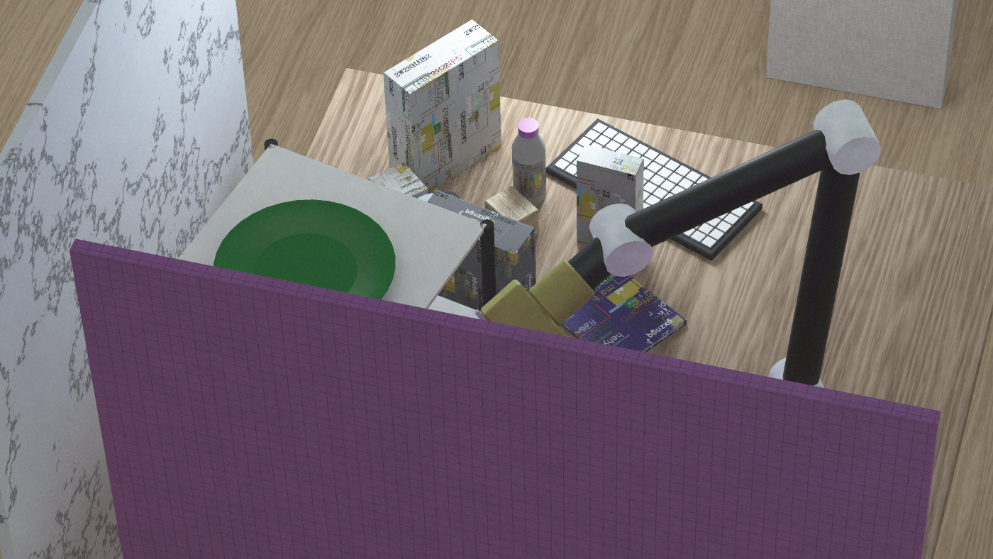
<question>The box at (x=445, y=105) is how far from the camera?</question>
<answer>about 4.70 m</answer>
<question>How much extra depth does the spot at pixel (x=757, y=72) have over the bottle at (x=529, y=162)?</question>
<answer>about 1.38 m</answer>
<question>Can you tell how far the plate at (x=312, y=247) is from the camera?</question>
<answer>about 4.22 m</answer>
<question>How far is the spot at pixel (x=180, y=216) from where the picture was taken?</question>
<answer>about 4.89 m</answer>
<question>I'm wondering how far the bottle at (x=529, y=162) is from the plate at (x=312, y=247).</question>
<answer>about 0.58 m</answer>
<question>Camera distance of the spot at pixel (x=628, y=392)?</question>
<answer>about 3.83 m</answer>
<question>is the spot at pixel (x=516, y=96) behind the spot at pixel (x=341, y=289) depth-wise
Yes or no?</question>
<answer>yes</answer>
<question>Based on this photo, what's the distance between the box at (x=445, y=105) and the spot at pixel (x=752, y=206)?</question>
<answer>about 0.47 m</answer>
